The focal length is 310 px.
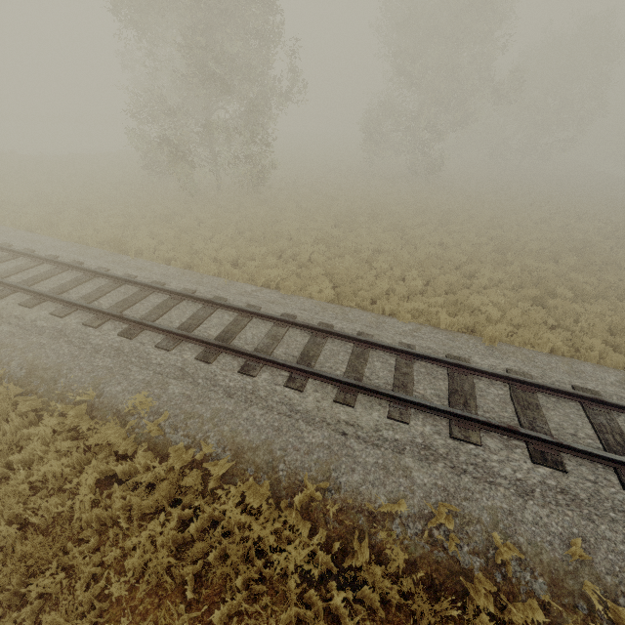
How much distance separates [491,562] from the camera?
4527mm

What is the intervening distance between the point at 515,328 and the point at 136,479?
33.9ft

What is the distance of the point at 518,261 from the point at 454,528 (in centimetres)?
1328

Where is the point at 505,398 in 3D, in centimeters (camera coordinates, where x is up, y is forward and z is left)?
(-186, 672, -415)

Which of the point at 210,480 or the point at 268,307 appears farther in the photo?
the point at 268,307

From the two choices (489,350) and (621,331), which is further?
(621,331)

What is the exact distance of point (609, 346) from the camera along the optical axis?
964 centimetres

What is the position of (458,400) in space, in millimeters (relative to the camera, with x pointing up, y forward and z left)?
(-1840, 6508, -3040)

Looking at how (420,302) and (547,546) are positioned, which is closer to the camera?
(547,546)

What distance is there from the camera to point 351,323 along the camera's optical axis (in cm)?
877

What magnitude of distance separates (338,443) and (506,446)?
10.1 ft

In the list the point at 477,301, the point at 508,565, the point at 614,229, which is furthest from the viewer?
the point at 614,229

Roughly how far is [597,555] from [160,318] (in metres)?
9.51

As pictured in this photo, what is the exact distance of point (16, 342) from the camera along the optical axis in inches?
288

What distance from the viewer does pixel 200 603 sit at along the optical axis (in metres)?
4.21

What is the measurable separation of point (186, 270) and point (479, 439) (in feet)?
32.1

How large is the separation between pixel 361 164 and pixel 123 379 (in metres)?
34.2

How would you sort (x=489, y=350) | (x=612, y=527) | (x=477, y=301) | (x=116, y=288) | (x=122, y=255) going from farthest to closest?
(x=122, y=255)
(x=477, y=301)
(x=116, y=288)
(x=489, y=350)
(x=612, y=527)

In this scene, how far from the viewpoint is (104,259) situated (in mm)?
11102

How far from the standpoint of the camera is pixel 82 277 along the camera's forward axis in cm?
953

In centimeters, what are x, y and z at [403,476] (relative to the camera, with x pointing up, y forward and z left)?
(-277, 530, -155)

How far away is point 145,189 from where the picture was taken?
19.1 meters

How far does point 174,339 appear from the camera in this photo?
24.5 ft
